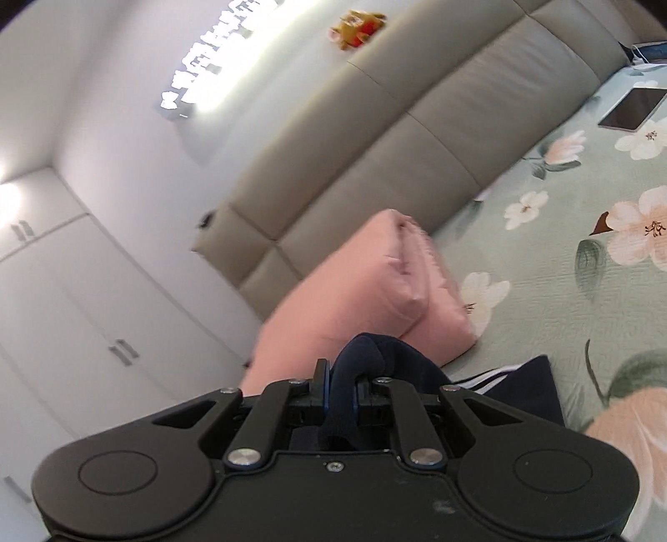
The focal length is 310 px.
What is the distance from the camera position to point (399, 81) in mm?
802

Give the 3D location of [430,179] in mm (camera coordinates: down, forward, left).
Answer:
(-347, 902, -281)

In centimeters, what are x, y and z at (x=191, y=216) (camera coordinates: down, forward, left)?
(-36.3, 136.6, 72.4)

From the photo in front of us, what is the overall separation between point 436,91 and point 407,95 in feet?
0.301

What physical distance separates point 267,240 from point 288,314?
38.8 cm

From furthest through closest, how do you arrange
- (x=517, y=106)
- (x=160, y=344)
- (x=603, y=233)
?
(x=160, y=344)
(x=517, y=106)
(x=603, y=233)

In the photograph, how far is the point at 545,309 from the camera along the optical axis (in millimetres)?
411

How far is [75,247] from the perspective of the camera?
121.2cm

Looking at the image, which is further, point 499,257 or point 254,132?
point 254,132

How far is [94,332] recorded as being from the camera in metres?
1.096

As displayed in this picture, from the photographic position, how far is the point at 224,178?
1.247 m

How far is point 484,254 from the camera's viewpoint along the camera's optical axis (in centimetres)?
66.7

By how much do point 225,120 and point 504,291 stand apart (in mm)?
1239

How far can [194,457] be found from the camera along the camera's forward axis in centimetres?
5.3

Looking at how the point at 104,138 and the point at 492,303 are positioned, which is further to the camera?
the point at 104,138

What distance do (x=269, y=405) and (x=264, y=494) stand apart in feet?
0.108

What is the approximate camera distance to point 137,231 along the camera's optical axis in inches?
56.87

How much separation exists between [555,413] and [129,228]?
1.912 meters

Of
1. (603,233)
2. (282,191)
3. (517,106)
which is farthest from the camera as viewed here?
(282,191)

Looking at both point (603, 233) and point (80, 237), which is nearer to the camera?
point (603, 233)

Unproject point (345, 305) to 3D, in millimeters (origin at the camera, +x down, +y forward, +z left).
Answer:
(26, 552, -9)

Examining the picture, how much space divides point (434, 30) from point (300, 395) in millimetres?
1095

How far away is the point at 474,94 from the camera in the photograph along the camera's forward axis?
0.755 m
